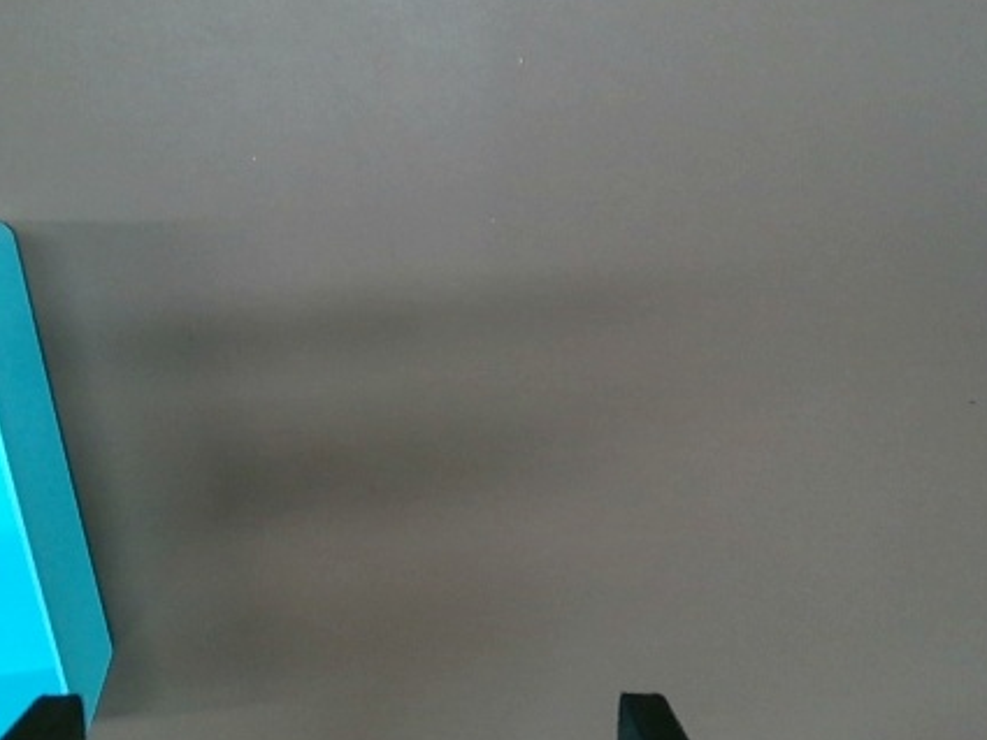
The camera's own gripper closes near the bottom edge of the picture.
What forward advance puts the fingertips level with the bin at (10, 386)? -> 320 millimeters.
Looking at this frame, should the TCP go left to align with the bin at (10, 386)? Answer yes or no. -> Yes.
